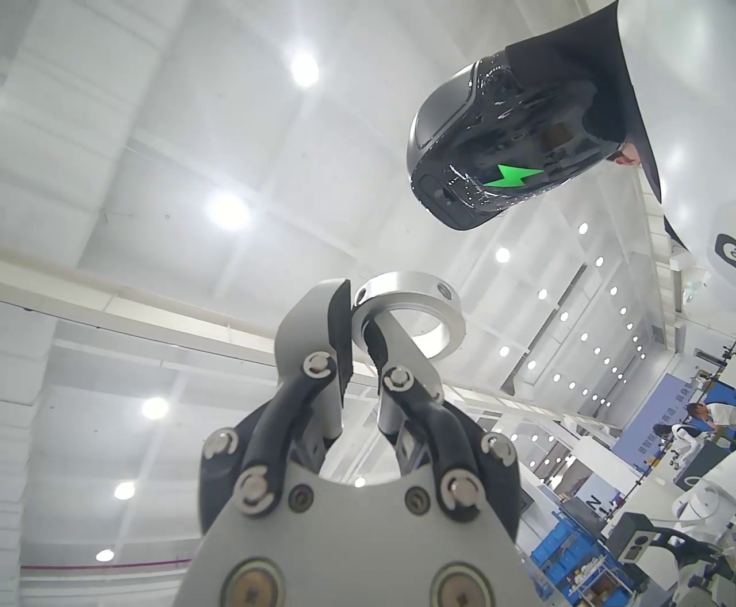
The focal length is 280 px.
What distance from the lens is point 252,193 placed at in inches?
185.07

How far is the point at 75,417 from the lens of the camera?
14.734ft

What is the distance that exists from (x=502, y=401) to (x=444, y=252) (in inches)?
188.56

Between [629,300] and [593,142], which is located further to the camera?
[629,300]

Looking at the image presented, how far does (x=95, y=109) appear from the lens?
3.359 m

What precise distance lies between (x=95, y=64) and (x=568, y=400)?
13766mm

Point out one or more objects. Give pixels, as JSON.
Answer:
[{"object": "silver metal ring", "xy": [402, 284]}]

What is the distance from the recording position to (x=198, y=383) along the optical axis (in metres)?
5.154

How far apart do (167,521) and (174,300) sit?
5147mm

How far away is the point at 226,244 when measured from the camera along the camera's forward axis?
484.1 cm

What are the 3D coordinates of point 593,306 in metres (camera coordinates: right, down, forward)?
(7.247, -0.042, 8.228)

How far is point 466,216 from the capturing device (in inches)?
14.84

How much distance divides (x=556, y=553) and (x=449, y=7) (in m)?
9.778

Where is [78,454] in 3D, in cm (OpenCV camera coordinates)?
(-522.3, 273.2, 467.5)

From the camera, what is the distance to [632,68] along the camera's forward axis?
17.1 cm

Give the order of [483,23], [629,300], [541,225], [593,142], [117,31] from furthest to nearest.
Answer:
[629,300], [541,225], [483,23], [117,31], [593,142]

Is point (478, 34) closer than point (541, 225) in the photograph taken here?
Yes

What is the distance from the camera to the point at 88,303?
3823 mm
